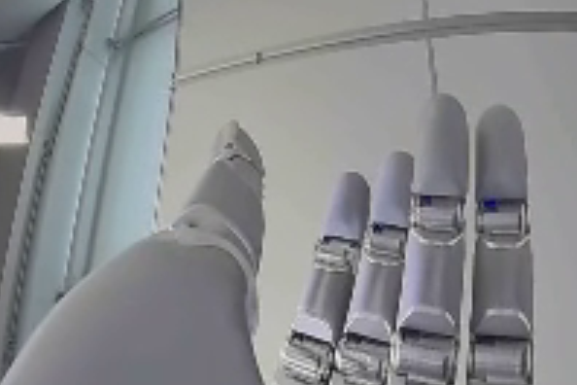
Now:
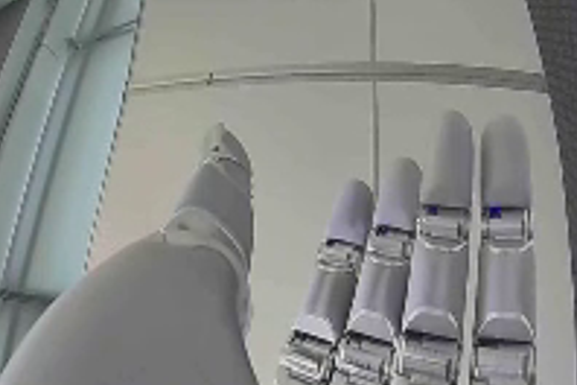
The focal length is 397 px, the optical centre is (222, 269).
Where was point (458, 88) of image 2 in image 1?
[524, 37]
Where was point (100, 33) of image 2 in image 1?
[139, 29]
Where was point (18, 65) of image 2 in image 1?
[62, 72]
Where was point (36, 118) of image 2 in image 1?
[84, 121]
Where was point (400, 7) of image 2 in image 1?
out of view
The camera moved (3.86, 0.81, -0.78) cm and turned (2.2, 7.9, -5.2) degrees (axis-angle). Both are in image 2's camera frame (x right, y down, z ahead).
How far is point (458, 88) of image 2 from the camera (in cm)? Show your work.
Same point in image 1: (524, 37)
Lens distortion: too large to triangulate
Estimated depth ≈ 88.1 cm
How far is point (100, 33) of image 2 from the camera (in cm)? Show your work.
Same point in image 1: (139, 29)
Lens distortion: too large to triangulate
Estimated depth ≈ 193.3 cm
